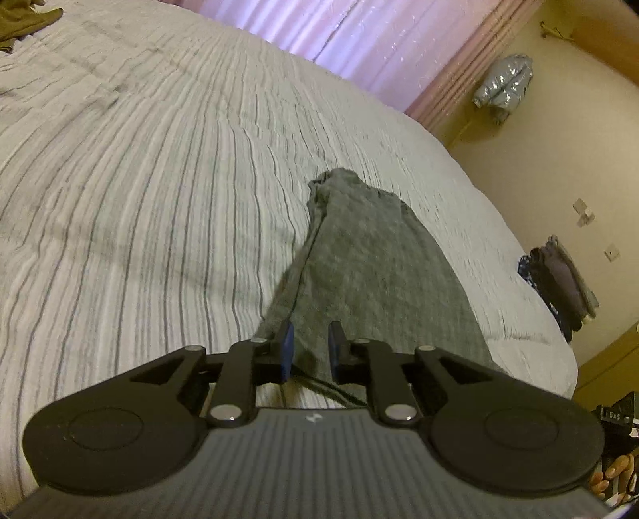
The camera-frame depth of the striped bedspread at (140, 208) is 181 millimetres.
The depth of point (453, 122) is 2049 millimetres.
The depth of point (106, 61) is 290 millimetres.
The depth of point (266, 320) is 186 millimetres.
